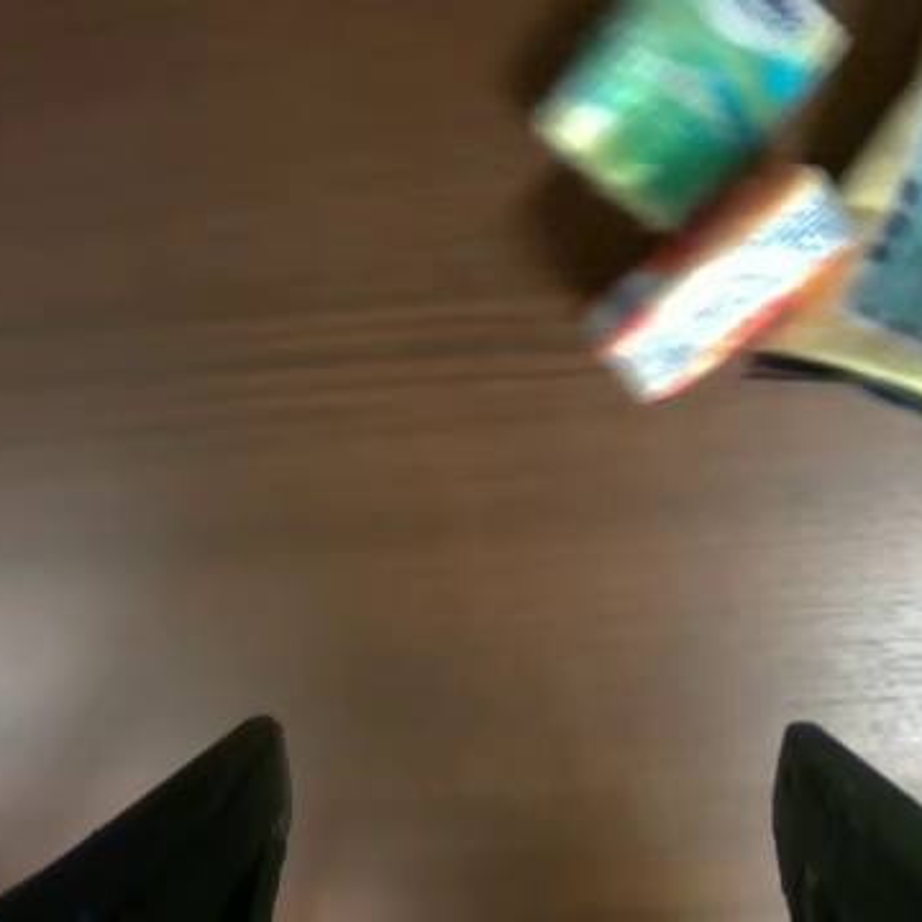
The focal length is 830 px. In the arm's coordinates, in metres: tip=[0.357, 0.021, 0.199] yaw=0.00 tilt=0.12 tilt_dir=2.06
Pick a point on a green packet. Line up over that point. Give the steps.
Green packet: pixel (697, 72)
Spot straight below the gripper: (567, 368)
Gap right in the image: about 0.037 m
Gap up in the image: about 0.093 m
Image right, in the arm's axes = (cos(yaw), sin(yaw)) = (cos(0.00), sin(0.00)) = (1.000, 0.000)
Image up, in the arm's axes = (-sin(yaw), cos(yaw)) = (0.000, 1.000)
Move = gap right * image right + gap up * image up = 0.037 * (1.000, 0.000) + 0.093 * (0.000, 1.000) = (0.037, 0.093) m
Target = tip + move = (0.357, 0.021) + (0.037, 0.093) = (0.394, 0.114) m
Length of the move = sqrt(0.037^2 + 0.093^2) = 0.100 m
Lined up before moving (within 0.02 m)? 0.100 >= 0.02, so no
